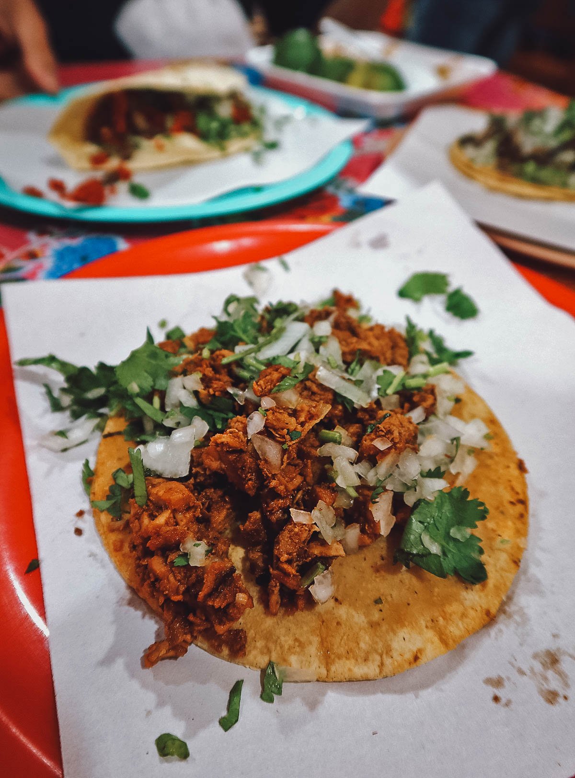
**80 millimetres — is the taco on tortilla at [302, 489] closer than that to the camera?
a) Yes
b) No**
b

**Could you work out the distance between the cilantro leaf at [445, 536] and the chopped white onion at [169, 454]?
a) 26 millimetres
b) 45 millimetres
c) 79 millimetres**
c

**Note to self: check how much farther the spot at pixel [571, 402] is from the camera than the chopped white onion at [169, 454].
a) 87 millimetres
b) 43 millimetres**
b

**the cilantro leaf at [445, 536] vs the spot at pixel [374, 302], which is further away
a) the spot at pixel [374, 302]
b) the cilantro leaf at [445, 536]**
a

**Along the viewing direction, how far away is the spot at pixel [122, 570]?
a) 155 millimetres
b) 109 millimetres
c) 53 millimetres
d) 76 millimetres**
a

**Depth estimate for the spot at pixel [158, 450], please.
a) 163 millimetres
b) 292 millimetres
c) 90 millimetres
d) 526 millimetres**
a

